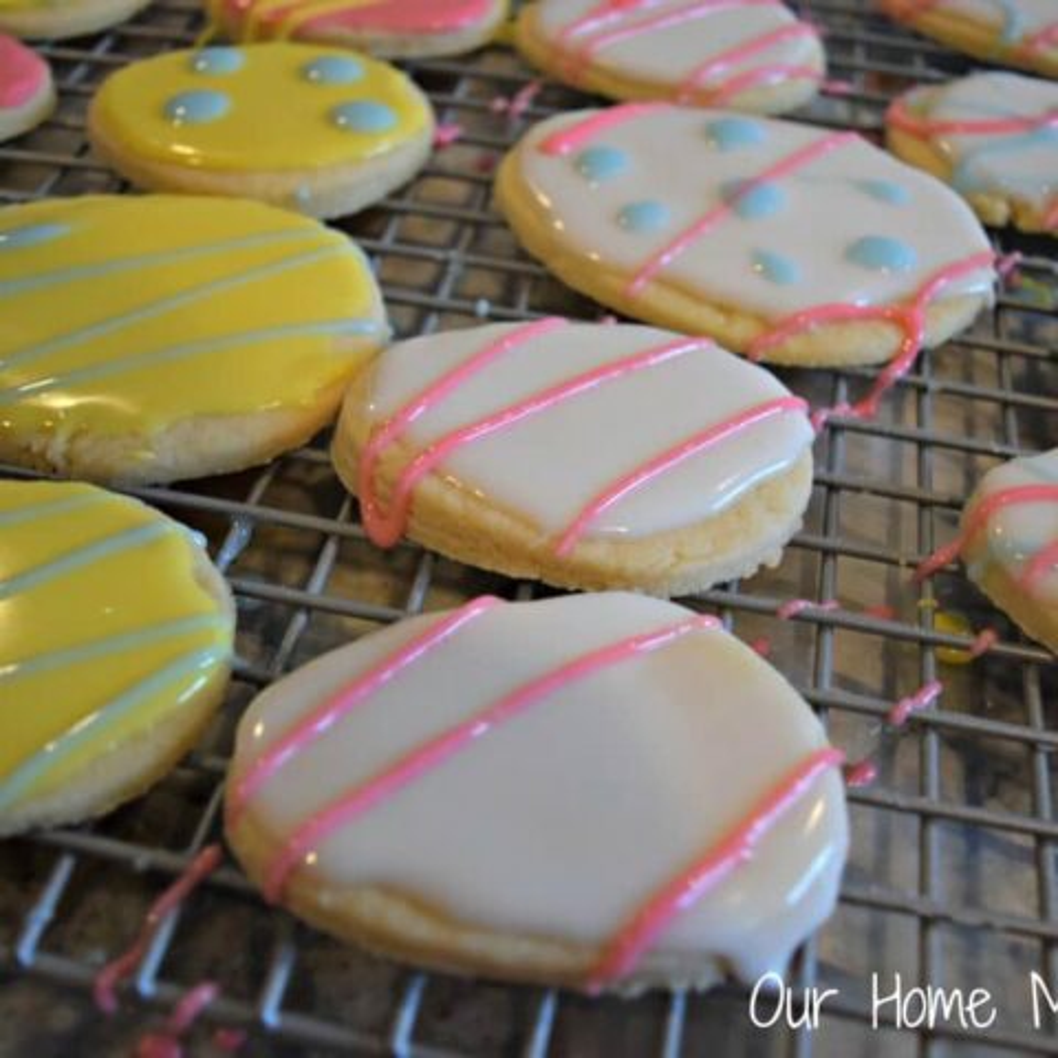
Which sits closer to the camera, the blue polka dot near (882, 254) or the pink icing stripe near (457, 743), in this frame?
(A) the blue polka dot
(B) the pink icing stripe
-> B
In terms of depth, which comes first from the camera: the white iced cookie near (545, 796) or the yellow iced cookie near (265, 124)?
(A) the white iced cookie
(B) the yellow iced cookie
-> A
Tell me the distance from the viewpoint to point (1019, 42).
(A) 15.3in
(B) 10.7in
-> A
